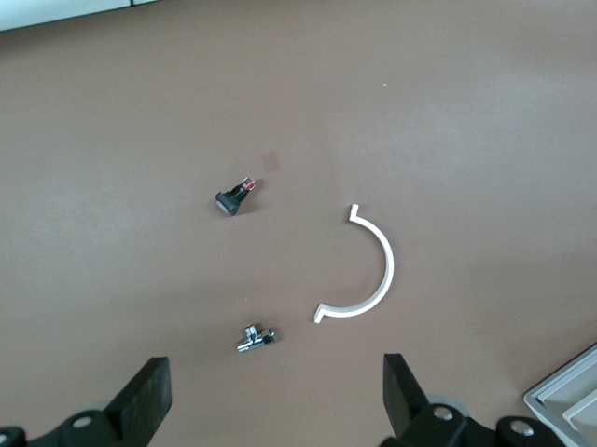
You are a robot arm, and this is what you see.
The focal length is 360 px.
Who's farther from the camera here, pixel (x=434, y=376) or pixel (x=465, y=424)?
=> pixel (x=434, y=376)
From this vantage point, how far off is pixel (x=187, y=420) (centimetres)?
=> ~59.4 cm
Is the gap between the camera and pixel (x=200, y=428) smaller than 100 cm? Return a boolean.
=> true
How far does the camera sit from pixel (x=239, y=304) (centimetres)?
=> ~58.3 cm
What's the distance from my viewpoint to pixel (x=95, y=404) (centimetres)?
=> ~59.6 cm
